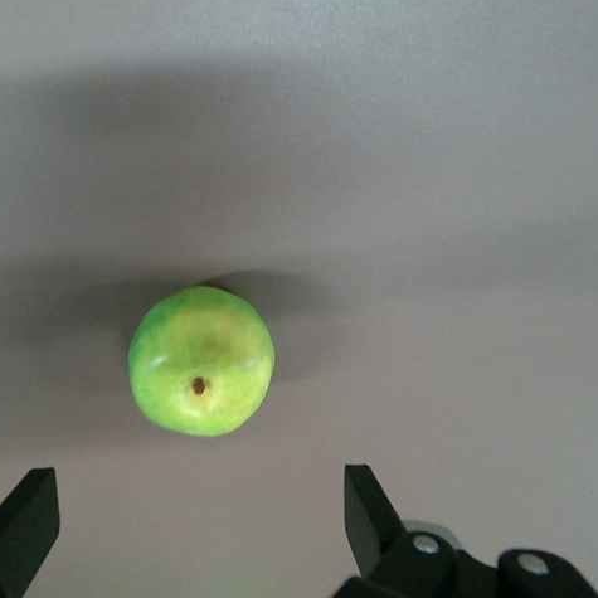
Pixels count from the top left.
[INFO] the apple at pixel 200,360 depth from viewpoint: 25.6 cm
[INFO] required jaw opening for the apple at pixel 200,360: 8.0 cm
